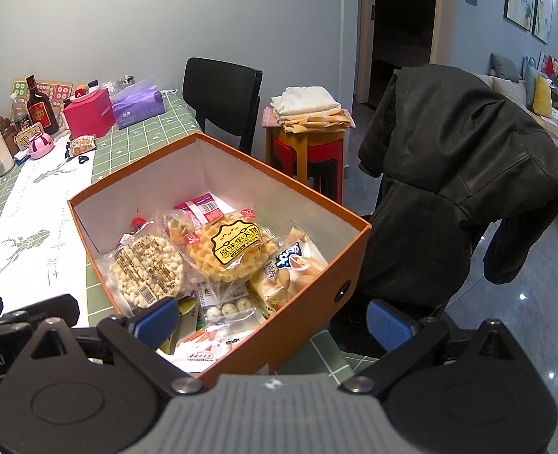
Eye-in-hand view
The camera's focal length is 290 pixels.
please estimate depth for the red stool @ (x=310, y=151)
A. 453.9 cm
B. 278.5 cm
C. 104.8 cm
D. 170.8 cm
C
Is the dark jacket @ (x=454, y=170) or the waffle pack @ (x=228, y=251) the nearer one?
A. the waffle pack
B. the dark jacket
A
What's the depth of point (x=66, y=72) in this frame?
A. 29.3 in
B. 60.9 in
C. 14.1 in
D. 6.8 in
A
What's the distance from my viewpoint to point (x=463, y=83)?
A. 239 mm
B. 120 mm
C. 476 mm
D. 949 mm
C
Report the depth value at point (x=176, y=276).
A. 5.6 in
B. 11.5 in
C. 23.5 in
B
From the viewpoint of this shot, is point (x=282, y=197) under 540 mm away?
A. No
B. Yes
B
